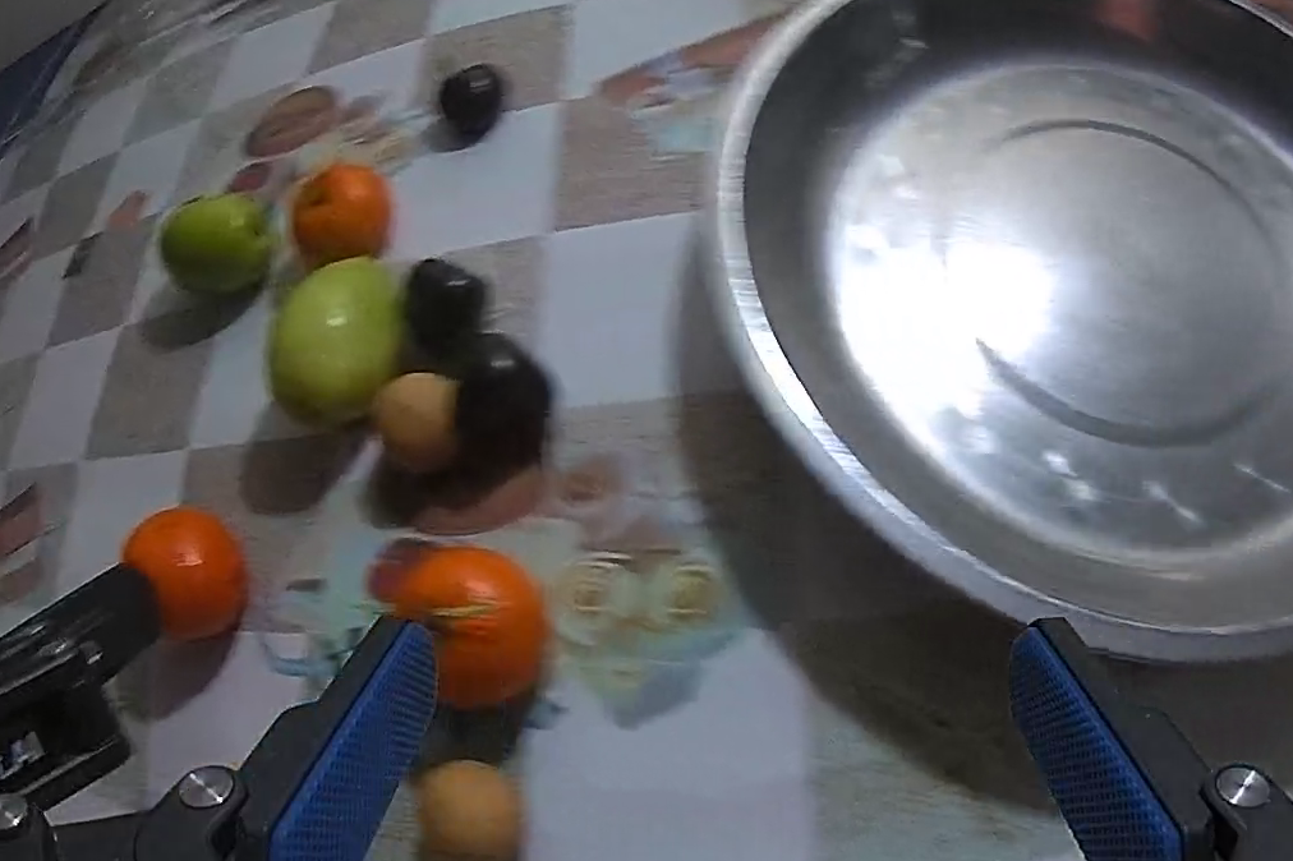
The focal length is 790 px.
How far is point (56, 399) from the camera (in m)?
0.252
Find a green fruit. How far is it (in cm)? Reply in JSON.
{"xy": [334, 344], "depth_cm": 19.3}
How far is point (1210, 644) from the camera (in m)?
0.129
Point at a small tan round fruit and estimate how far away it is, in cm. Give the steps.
Position in the image: (412, 413)
Endpoints: (414, 372), (414, 473)
Size in pixels = 473 − 372 = 101 px
Real size ≈ 2.6 cm
Depth = focal length × real size / size in pixels = 790 × 2.6 / 101 = 20.3 cm
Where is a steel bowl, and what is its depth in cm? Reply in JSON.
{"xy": [1078, 275], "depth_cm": 20.4}
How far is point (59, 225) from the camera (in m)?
0.306
